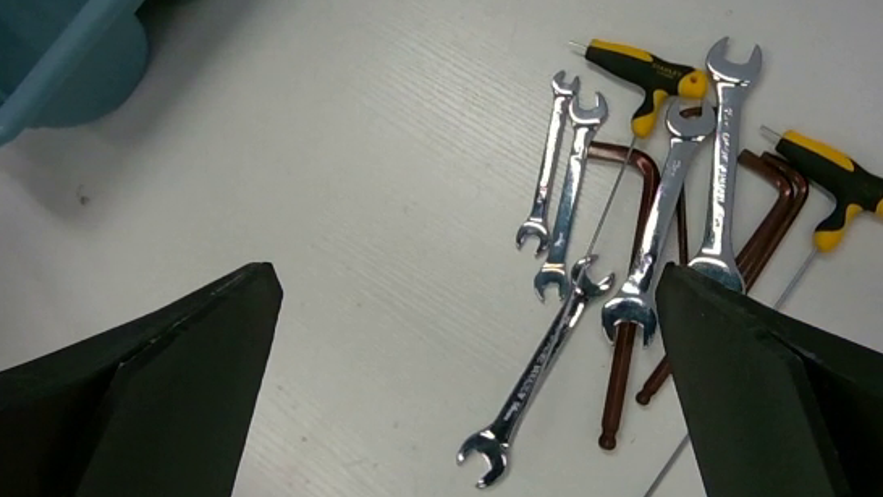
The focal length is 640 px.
Question: Could you work out how far sideways the hand has to go to line up with the wrenches at column 722, row 167?
Answer: 0.151 m to the right

Question: How far is the teal tray at column 105, row 46 in front of your fingers, counting only the gripper's forward direction?
Answer: 0.266 m

Question: Forward distance along the approach axis, fingertips to the wrenches at column 722, row 167?
Answer: 0.174 m

Question: How far does the TCP still need to travel forward to reach the level of the yellow-and-black screwdrivers at column 833, row 183?
Answer: 0.157 m

